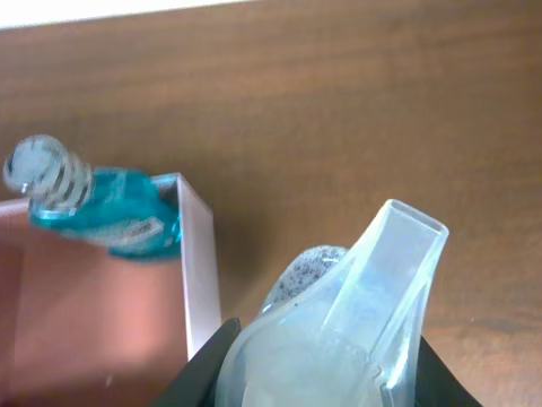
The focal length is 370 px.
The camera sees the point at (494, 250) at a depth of 32.0 centimetres.
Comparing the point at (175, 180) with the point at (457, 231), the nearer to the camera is the point at (175, 180).
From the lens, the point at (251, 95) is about 41.5 centimetres away.
